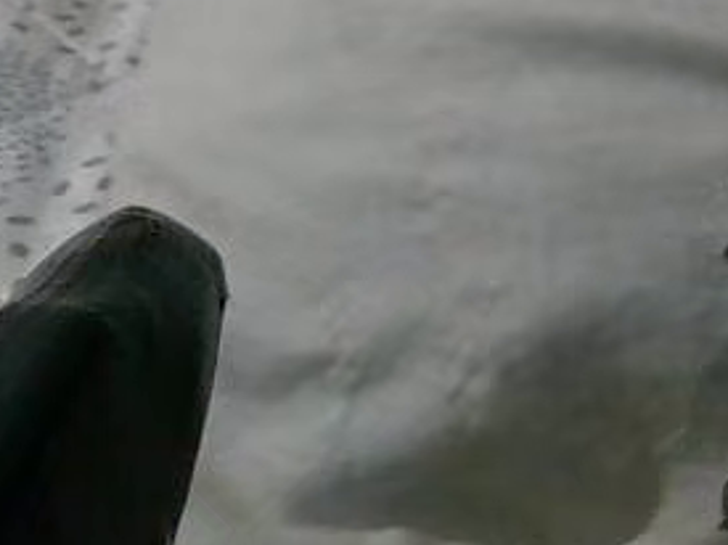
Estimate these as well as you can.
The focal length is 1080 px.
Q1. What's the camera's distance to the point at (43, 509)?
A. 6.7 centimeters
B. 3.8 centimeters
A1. A. 6.7 centimeters

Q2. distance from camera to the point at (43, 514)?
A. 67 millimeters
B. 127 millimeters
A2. A. 67 millimeters

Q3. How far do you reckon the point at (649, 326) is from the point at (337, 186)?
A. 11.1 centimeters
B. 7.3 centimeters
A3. B. 7.3 centimeters

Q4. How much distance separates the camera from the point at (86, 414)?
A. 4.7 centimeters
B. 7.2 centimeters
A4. B. 7.2 centimeters

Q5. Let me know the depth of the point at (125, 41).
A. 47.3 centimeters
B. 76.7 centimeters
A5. A. 47.3 centimeters

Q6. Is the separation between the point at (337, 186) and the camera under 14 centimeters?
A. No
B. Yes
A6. A. No

